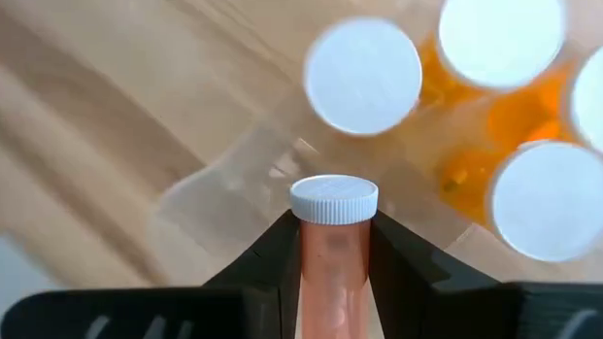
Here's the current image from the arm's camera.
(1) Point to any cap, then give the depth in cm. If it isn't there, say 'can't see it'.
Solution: (334,199), 9 cm
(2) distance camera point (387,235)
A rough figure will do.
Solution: 8 cm.
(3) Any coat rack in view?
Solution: No.
